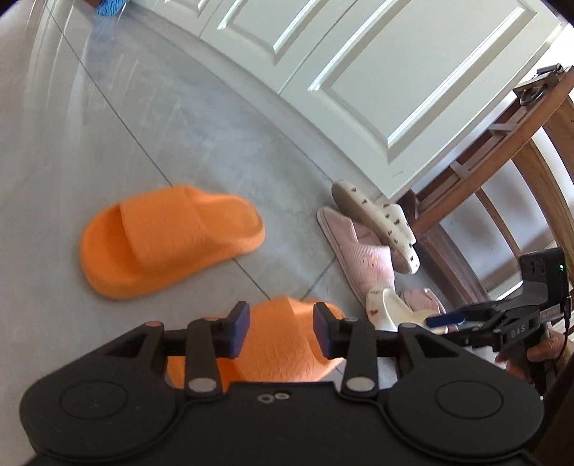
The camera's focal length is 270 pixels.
What depth does the camera see the point at (367, 212) at?
(a) 22 centimeters (b) 51 centimeters (c) 14 centimeters (d) 33 centimeters
Answer:
b
In three-dimensional space, how far apart are the point at (383, 327) and the point at (408, 310)?
(a) 5 centimeters (b) 17 centimeters (c) 3 centimeters (d) 9 centimeters
Answer:
d
Camera-wise, the point at (287, 55) or the point at (242, 80), which is closer?
(a) the point at (287, 55) (b) the point at (242, 80)
Answer:
a
What distance separates the point at (242, 80) from the point at (367, 212)?
(a) 104 centimeters (b) 54 centimeters
Answer:
b
Does the point at (347, 335) appear deeper in the image than the point at (408, 310)?
(a) No (b) Yes
Answer:
a
